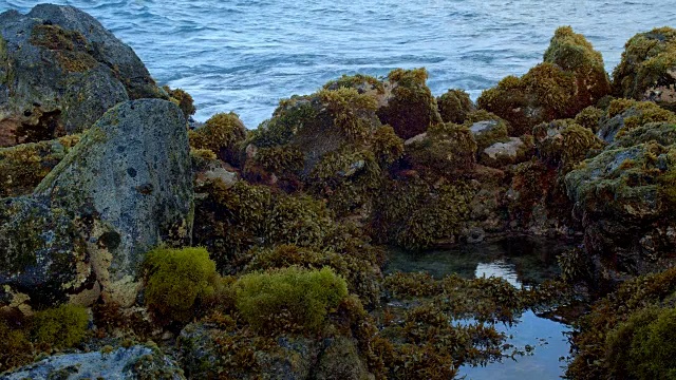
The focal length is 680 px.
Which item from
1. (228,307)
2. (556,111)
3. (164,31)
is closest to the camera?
(228,307)

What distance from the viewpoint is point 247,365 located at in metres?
5.68

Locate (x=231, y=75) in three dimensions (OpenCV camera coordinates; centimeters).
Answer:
(-360, -388, 2289)

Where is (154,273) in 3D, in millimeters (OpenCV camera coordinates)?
(-1800, 825, 6637)

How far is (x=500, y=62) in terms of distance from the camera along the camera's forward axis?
2314cm

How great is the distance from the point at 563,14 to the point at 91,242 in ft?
95.4

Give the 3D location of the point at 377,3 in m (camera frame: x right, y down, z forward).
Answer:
(2.18, -10.26, 37.19)

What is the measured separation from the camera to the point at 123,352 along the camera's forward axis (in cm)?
476

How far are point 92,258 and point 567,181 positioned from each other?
20.4 feet

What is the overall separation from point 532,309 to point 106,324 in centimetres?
505

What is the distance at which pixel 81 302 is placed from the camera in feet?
20.2

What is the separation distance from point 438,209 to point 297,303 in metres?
5.15

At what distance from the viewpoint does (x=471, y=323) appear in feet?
26.6

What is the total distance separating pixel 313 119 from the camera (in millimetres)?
11070

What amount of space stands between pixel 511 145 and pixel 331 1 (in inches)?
1103

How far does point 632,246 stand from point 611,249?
0.26 m

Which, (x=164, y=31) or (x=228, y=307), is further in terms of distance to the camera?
(x=164, y=31)

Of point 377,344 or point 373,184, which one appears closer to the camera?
point 377,344

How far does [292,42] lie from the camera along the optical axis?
2786 cm

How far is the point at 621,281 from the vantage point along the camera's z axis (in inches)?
325

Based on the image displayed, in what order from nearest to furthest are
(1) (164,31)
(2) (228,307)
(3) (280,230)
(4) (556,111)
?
(2) (228,307)
(3) (280,230)
(4) (556,111)
(1) (164,31)

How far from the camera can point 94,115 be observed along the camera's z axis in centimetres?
973

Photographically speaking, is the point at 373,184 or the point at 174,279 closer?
the point at 174,279
